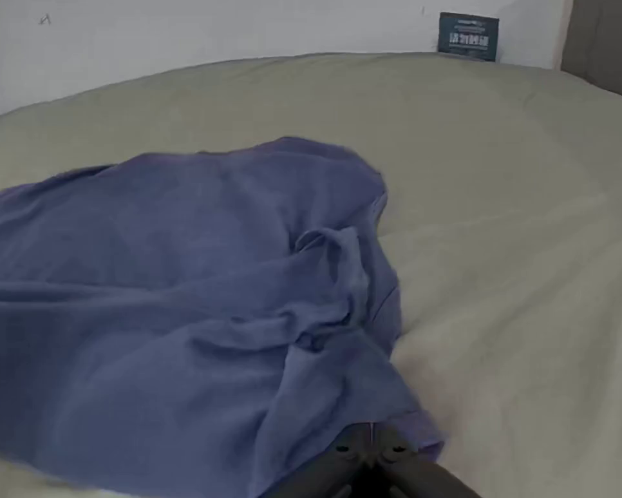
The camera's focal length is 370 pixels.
Input: How much distance separates the camera from point x=210, y=86 (m)?
Output: Approximately 0.696 m.
Input: Camera-to-point x=522, y=236 range (m)?
Output: Approximately 0.274 m.
Input: When you look at this photo, can you tell me which of the two, point x=522, y=426 or point x=140, y=140, is positioned farther away from the camera that took it?
Output: Point x=140, y=140.
Input: So which is further, point x=621, y=487 or point x=614, y=89?
Output: Point x=614, y=89.
